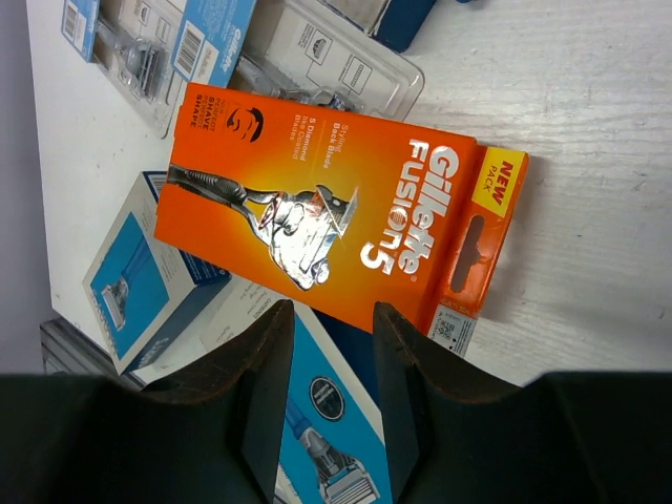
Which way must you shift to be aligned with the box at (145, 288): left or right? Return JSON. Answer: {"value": "left"}
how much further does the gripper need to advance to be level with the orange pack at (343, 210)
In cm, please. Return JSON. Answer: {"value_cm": 6.6}
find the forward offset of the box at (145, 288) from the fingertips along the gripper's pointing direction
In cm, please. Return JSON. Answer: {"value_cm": 12.8}
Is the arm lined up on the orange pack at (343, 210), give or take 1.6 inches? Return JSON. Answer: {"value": true}
